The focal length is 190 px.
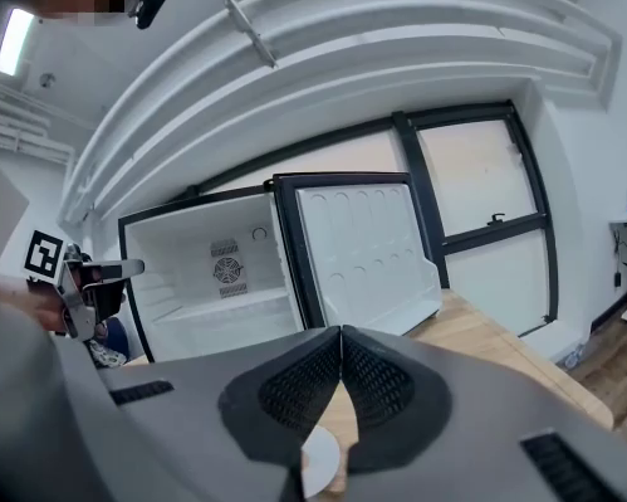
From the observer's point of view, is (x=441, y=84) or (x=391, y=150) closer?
(x=441, y=84)

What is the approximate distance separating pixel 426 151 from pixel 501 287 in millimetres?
1019

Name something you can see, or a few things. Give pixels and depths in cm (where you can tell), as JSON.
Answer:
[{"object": "white plate", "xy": [321, 459]}, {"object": "fridge", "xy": [214, 272], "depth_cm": 59.3}, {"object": "wooden table", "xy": [495, 347], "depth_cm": 28.9}]

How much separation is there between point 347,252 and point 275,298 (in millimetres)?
201

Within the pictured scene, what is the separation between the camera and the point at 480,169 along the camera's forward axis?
847mm

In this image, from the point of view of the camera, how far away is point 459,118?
2.690ft

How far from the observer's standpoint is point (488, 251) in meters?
0.89

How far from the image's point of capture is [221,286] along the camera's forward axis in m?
0.59

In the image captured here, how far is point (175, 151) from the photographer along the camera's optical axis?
115.5 cm

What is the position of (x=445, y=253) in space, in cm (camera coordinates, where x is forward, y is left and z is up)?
(95.2, -76.7, -2.8)

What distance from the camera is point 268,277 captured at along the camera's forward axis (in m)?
0.62

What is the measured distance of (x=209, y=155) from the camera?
1.11m

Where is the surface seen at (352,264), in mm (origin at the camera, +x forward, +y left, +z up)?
(429, -89, -33)

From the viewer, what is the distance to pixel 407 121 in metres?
0.92

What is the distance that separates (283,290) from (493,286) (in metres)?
1.27

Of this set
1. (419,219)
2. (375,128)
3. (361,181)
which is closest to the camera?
(361,181)

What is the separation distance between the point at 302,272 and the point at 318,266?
37 mm

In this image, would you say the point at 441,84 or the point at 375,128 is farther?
the point at 375,128
